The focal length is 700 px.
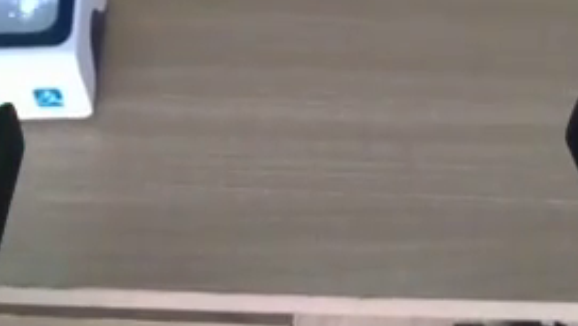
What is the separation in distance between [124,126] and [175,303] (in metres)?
0.122

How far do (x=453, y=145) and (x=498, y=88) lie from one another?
0.195 ft

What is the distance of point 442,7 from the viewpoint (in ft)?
1.708

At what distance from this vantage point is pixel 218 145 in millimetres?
448

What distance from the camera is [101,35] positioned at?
47.7 cm

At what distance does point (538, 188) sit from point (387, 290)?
0.121 m

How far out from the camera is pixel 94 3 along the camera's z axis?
46.7 cm

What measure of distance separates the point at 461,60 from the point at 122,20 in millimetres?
243

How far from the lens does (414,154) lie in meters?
0.452

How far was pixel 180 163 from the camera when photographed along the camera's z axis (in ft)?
1.443

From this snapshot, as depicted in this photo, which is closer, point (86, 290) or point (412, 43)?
point (86, 290)

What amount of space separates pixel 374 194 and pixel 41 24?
0.752 ft

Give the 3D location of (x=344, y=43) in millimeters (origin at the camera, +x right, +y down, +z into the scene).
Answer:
(39, -85, 497)

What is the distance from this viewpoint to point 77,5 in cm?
42.8

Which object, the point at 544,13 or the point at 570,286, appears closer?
the point at 570,286

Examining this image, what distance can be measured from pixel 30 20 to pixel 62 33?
0.075 feet

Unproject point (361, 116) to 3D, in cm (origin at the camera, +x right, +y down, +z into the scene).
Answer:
(4.8, -3.1, 46.6)

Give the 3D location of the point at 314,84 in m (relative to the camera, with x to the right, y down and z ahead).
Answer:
(0.017, -0.054, 0.478)

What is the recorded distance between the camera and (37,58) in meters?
0.407

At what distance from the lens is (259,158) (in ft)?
1.456
